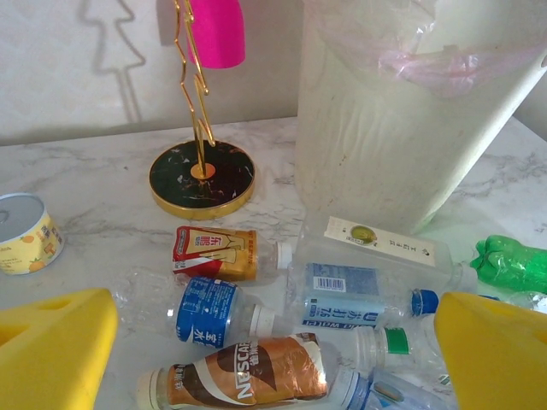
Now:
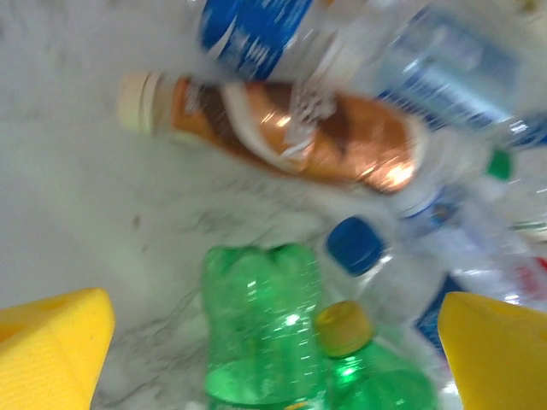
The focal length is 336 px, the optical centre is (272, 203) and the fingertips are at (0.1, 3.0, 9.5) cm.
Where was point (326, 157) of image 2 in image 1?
[265, 389]
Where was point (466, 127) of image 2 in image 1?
[367, 322]
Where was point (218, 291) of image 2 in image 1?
out of view
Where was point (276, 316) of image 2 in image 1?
out of view
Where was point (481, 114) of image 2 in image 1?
[367, 312]
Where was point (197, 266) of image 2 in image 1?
out of view
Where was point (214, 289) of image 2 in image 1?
out of view
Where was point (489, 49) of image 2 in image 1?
[352, 274]
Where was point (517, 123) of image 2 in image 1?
[393, 309]
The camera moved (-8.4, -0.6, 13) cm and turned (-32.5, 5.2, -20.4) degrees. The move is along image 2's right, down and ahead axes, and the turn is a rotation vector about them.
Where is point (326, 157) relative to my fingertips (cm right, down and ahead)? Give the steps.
Same point in image 1: (265, 389)
Lens distortion: small
Corrected for the turn = (265, 389) rotated by (32.5, -5.2, 20.4) degrees = (211, 169)
Disparity in x = 211 - 326 = -115 px
Pixels from centre = 211 - 272 = -61 px
Depth = (focal length × move right - pixels from centre × move ahead) / disparity = (336 × (-8.4) - (-61) × 13) / (-115) = (-2822.4 - (-793)) / (-115) = -2029.4 / (-115) = 17.6 cm
Right of the camera = (x - centre x) × depth / focal length = (326 - 272) × 17.6 / 336 = 2.8 cm
Down from the camera = (y - centre y) × depth / focal length = (157 - 203) × 17.6 / 336 = -2.4 cm
From the fingertips = (right, down, depth) - fingertips = (2.8, -2.4, 17.6) - (0.1, 3.0, 9.5) = (2.7, -5.4, 8.1) cm
Is that point where the fingertips would close? no
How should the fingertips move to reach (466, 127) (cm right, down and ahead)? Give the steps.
Same point in image 1: (367, 322)
Lens distortion: small
Corrected for the turn = (367, 322) rotated by (32.5, -5.2, 20.4) degrees = (320, 148)
Disparity in x = 320 - 466 = -146 px
Pixels from centre = 320 - 272 = 48 px
Depth = (focal length × move right - pixels from centre × move ahead) / disparity = (336 × (-8.4) - 48 × 13) / (-146) = (-2822.4 - 624) / (-146) = -3446.4 / (-146) = 23.6 cm
Right of the camera ≈ 13.8 cm
Down from the camera ≈ -5.4 cm
From the fingertips = (right, down, depth) - fingertips = (13.8, -5.4, 23.6) - (0.1, 3.0, 9.5) = (13.7, -8.4, 14.1) cm
Is that point where the fingertips would close? no
